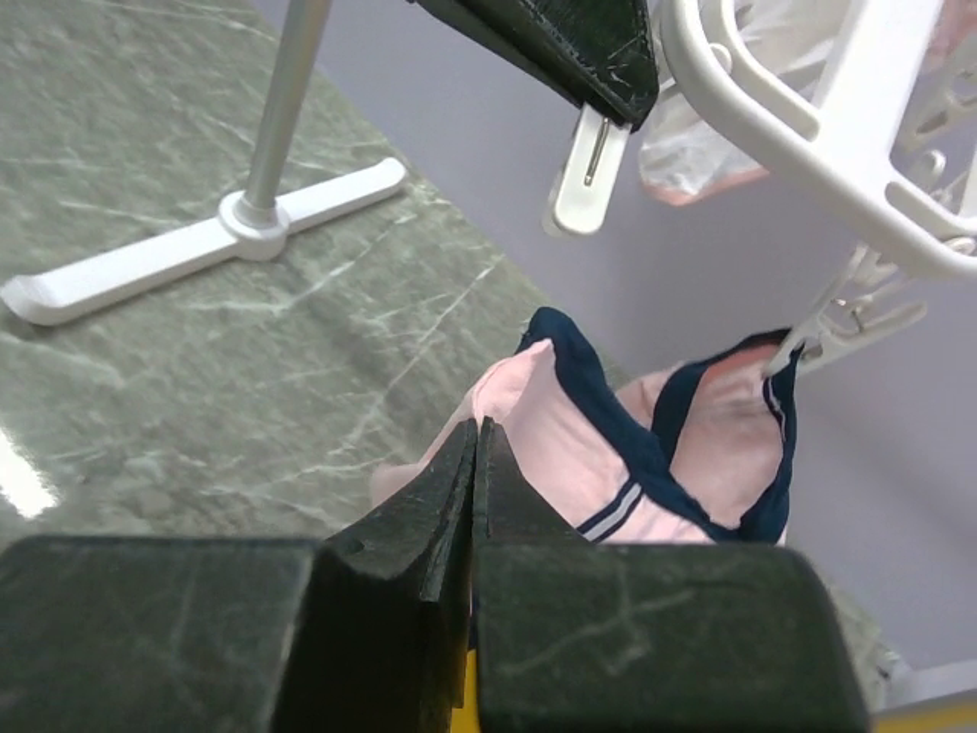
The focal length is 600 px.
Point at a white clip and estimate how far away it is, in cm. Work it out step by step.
Pixel: (582, 191)
Opposite edges: (568, 232), (606, 118)
Apparent size = √((606 - 568)² + (232 - 118)²) = 120 px
Actual size ≈ 3.6 cm
Distance = focal length · actual size / apparent size = 600 · 3.6 / 120 = 18.0 cm
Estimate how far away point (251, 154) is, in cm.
57.5
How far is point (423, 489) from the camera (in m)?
0.100
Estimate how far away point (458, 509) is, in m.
0.092
